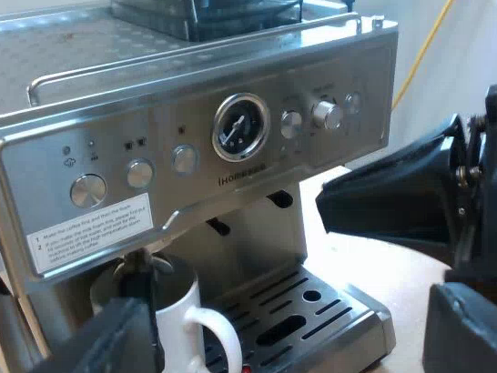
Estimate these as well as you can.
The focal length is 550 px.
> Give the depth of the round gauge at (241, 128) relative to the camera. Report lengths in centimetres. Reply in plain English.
Measured from the camera, the round gauge at (241, 128) is 35.4 centimetres away.
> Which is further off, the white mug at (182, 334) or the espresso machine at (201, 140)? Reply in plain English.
Of the pair the white mug at (182, 334) and the espresso machine at (201, 140), the one farther out is the white mug.
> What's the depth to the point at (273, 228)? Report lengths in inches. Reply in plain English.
From where the picture was taken, the point at (273, 228) is about 22.2 inches away.
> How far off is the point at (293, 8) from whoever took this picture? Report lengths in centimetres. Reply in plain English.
The depth of the point at (293, 8) is 42.7 centimetres.
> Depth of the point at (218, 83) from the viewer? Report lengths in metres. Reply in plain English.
The estimated depth of the point at (218, 83) from the camera is 0.331 metres.
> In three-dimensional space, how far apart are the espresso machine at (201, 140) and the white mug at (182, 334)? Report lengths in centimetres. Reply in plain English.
The segment joining the espresso machine at (201, 140) and the white mug at (182, 334) has a length of 16.0 centimetres.
